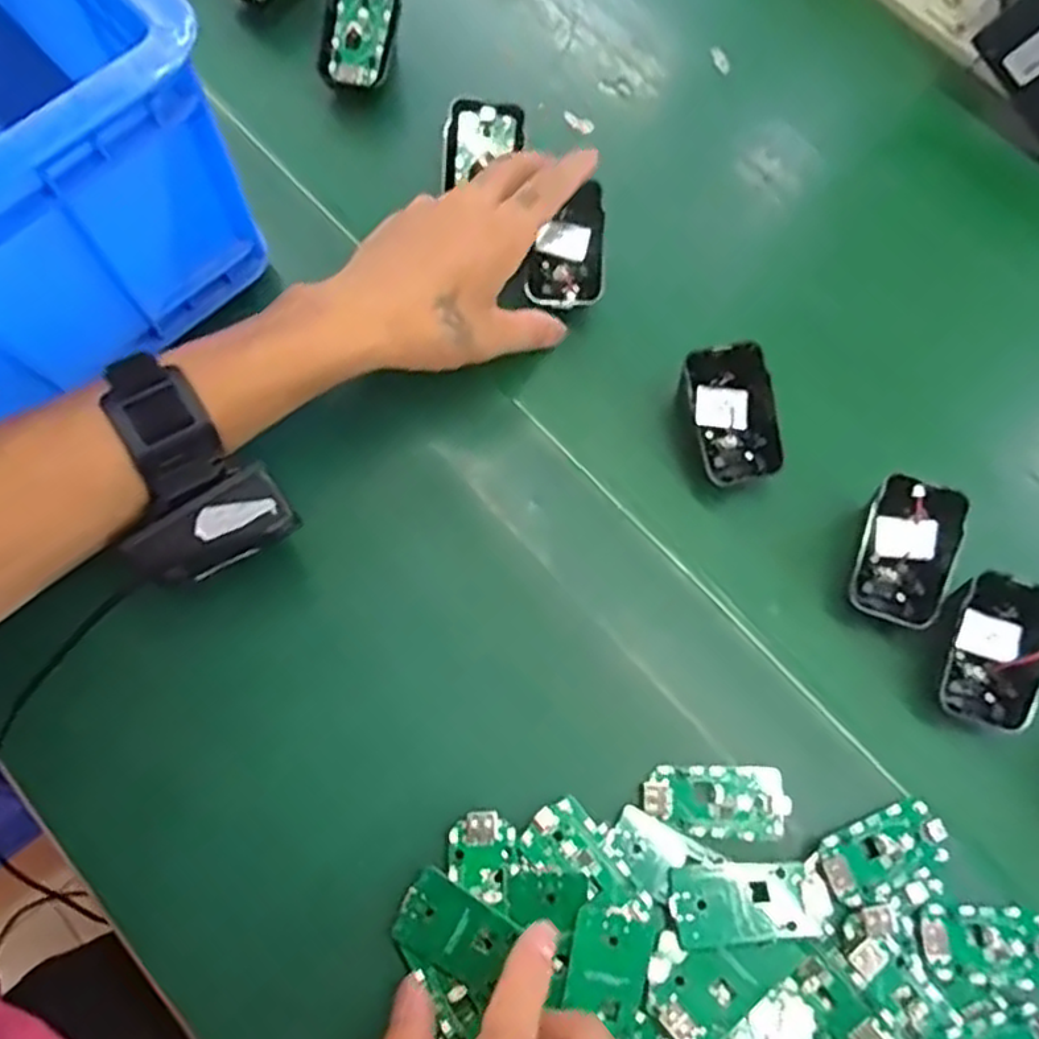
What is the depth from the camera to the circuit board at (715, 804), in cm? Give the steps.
Opposite edges: (639, 804), (792, 804)
True span parallel to the image plane: about 6.9 cm
Span in pixels = 792 - 639 = 153 px
Focal length: about 820 px
Distance = focal length * true span / span in pixels = 820 * 6.9 / 153 = 37.0 cm
